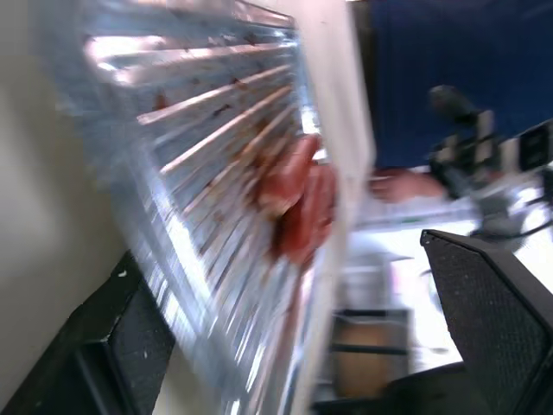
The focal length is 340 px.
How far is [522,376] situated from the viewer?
6.0cm

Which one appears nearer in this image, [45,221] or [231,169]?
[45,221]

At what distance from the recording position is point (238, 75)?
14.5 centimetres

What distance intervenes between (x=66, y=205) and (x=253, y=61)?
11.5 cm

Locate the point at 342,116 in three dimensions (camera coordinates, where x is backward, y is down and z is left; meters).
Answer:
(-0.441, -0.121, -0.085)

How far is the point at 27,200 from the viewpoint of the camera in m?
0.068

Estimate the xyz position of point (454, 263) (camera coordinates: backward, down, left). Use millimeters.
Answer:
(-84, 13, -44)

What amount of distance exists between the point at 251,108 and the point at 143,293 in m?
0.108

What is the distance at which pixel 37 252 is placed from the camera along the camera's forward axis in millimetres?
68

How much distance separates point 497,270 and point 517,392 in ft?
0.073

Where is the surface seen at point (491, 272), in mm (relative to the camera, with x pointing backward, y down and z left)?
(-70, 13, -44)

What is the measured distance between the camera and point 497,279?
0.222 ft

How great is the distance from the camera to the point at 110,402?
61mm

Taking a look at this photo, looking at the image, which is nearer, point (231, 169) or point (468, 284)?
point (468, 284)

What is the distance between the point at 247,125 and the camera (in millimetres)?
151

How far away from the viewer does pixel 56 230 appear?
0.071 m

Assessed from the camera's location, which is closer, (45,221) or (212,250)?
(45,221)

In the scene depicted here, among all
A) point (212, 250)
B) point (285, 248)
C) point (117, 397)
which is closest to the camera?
point (117, 397)

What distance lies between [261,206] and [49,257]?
0.092 m

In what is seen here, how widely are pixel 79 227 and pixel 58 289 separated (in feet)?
0.045

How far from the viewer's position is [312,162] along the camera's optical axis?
0.616 ft

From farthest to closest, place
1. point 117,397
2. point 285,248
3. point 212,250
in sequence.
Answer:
point 285,248 → point 212,250 → point 117,397

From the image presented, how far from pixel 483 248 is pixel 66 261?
0.299 feet
